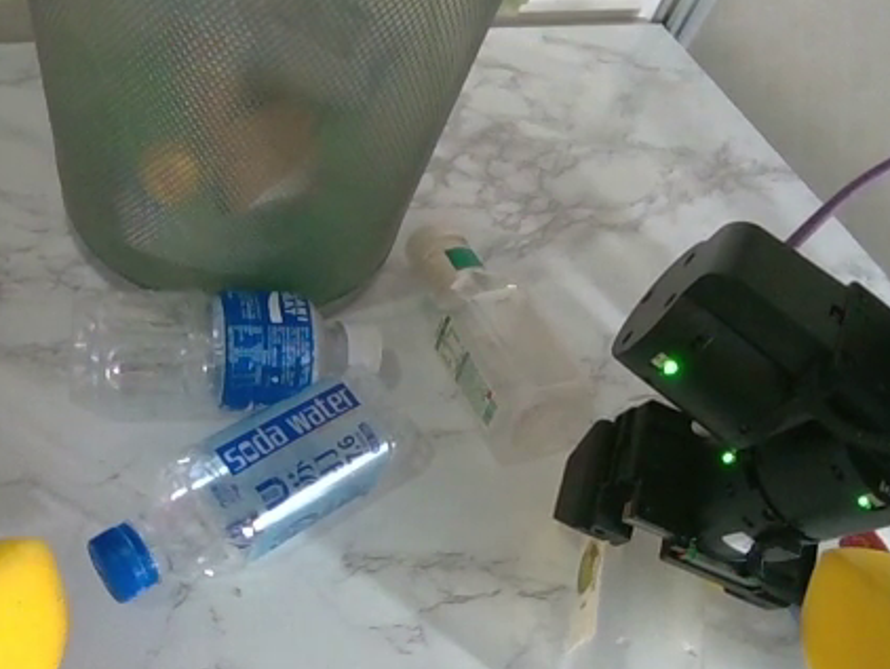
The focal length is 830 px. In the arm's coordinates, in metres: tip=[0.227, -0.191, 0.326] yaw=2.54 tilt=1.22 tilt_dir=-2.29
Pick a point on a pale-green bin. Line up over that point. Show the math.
Pale-green bin: pixel (262, 60)
Where the gripper would land: below the picture
Error right in the picture ≈ -0.041 m
Error up in the picture ≈ 0.264 m
Picture right, in the arm's axes = (cos(yaw), sin(yaw)) = (cos(2.54), sin(2.54)) = (-0.824, 0.566)
Picture up, in the arm's axes = (-sin(yaw), cos(yaw)) = (-0.566, -0.824)
Move = error right · picture right + error up · picture up = -0.041 · (-0.824, 0.566) + 0.264 · (-0.566, -0.824) = (-0.116, -0.241) m
Target = tip + move = (0.227, -0.191) + (-0.116, -0.241) = (0.111, -0.432) m
Distance to move = √((-0.116)² + (-0.241)²) = 0.267 m
Already lined up (within 0.02 m)? 0.267 ≥ 0.02, so no
